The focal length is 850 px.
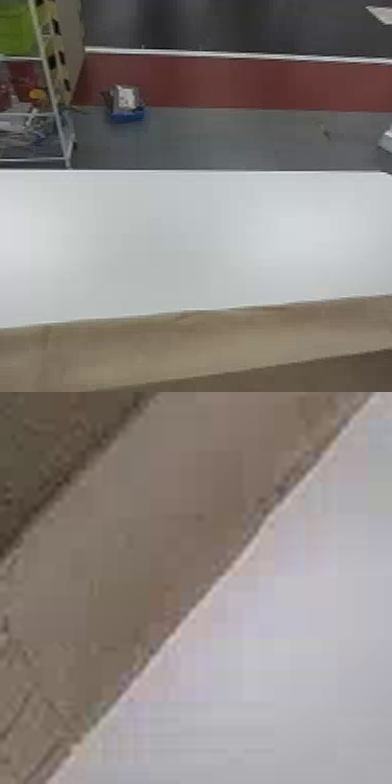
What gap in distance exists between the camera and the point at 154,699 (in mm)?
412

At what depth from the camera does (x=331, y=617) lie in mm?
499

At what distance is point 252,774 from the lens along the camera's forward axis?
0.462 metres

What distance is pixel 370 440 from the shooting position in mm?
511
